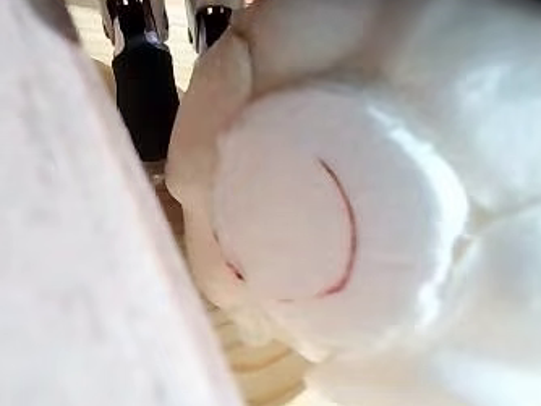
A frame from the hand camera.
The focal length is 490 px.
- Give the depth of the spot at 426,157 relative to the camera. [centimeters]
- I'd estimate 6.2 centimeters.
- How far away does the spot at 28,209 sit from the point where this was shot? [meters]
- Somewhere near 0.062 meters.
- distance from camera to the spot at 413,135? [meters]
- It's 0.062 meters away.
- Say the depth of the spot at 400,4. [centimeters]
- About 6.7 centimeters.
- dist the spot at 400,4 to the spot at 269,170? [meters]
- 0.031 meters
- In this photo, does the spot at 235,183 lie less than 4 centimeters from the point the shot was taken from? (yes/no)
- No
